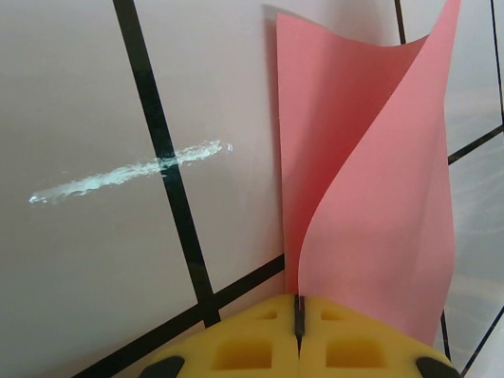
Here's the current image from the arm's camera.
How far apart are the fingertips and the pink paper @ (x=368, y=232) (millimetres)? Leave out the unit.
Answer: 35
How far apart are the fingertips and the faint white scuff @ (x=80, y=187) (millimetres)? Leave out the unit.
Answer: 58
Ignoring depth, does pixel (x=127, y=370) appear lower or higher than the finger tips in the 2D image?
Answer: lower
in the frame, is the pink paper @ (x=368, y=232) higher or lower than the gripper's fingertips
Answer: higher
